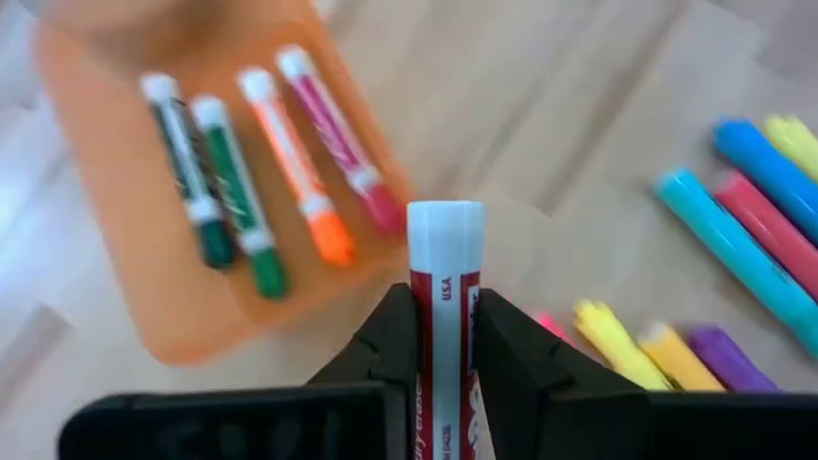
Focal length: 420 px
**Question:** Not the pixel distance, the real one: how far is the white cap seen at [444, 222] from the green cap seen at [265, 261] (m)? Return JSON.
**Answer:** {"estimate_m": 0.153}

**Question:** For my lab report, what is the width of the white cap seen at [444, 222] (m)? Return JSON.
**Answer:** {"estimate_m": 0.018}

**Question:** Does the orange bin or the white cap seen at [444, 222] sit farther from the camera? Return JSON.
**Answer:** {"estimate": "orange bin"}

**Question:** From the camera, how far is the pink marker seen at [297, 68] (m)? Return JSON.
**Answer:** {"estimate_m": 0.232}

